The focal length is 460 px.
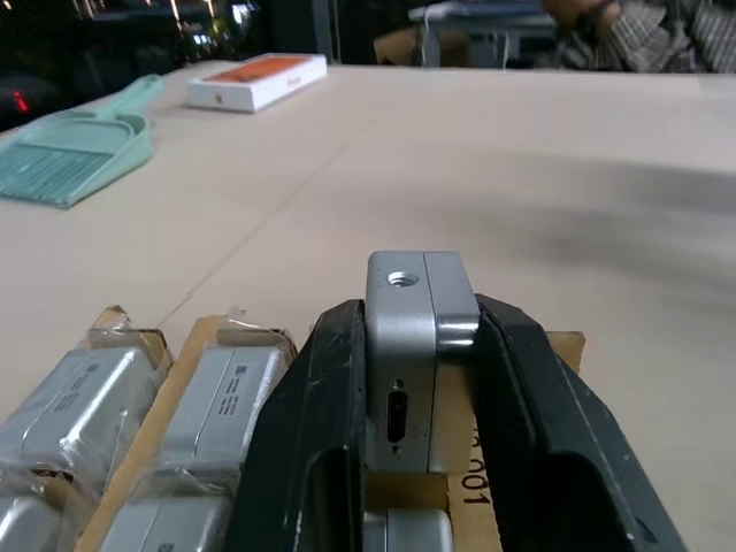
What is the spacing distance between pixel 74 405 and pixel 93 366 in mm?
17

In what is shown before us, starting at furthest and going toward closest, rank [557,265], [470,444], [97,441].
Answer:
[557,265]
[97,441]
[470,444]

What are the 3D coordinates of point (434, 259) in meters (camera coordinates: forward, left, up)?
(0.103, -0.014, 0.004)

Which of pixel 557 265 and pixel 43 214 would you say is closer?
pixel 557 265

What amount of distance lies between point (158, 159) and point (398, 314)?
0.39m

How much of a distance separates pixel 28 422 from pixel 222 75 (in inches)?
19.88

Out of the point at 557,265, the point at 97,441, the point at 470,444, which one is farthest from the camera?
the point at 557,265

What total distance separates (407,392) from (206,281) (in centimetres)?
18.9

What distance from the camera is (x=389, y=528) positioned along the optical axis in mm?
92

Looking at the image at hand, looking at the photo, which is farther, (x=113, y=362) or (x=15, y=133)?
(x=15, y=133)

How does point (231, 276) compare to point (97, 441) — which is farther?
point (231, 276)

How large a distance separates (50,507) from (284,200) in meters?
0.24

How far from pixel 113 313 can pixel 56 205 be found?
0.23 metres

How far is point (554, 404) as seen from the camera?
0.205 feet

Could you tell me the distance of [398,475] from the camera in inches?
3.78

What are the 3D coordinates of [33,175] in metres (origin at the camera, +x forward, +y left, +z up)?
(0.364, 0.274, 0.082)

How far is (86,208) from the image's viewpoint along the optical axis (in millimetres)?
332

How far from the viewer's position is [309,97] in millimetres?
542

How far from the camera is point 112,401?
0.432 ft

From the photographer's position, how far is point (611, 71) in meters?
0.77

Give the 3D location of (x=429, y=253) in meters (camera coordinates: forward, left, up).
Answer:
(0.105, -0.013, 0.005)

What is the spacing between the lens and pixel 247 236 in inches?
11.18

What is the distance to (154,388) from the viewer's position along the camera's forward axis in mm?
150
